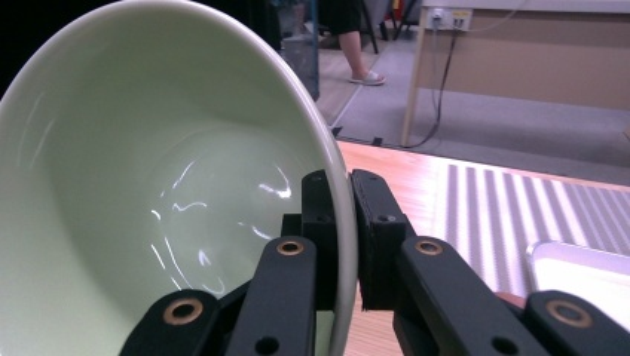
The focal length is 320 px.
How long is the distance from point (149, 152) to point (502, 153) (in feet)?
6.14

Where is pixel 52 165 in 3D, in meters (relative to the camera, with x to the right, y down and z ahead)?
(-0.079, -0.004, 0.097)

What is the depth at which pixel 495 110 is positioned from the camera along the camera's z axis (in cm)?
205.3

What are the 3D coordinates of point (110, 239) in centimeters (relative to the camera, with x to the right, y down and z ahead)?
(-7.1, 2.2, 11.2)

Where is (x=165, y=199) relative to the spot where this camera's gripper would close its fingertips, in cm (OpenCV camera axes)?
(-6.3, 0.1, 0.6)

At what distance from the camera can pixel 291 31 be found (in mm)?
1605

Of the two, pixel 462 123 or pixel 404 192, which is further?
pixel 462 123

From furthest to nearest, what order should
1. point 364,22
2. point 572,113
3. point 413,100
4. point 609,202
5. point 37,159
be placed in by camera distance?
point 364,22 > point 572,113 > point 413,100 > point 609,202 > point 37,159

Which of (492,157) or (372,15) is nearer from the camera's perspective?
(492,157)

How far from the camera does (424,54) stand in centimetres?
141.4

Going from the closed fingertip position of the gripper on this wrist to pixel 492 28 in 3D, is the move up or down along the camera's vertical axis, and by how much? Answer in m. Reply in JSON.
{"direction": "up", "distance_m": 0.597}

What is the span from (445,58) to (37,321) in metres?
1.54

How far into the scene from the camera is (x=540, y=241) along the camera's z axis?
0.31 metres

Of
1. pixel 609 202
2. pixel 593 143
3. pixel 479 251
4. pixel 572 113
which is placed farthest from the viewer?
pixel 572 113

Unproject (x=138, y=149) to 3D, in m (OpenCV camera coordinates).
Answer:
(-0.060, -0.010, 0.110)

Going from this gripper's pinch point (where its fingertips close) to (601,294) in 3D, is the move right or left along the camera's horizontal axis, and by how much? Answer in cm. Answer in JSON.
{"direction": "right", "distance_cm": 24.0}

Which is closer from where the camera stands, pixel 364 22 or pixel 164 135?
pixel 164 135

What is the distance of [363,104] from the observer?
2.13m

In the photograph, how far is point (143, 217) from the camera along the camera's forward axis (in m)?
0.12

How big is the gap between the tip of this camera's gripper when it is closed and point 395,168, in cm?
34.5

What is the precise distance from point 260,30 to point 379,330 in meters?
1.28

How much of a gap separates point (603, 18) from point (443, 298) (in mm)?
1596

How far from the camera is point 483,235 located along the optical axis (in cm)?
33.8

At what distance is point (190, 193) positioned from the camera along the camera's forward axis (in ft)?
0.39

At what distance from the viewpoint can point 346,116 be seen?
79.13 inches

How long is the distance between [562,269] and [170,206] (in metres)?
0.35

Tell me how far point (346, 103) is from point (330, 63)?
830 mm
